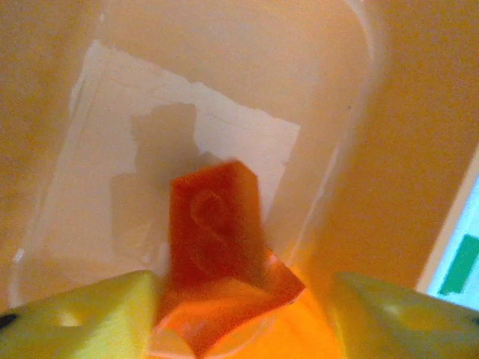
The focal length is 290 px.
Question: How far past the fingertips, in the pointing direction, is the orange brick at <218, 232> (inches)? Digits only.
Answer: 0.6

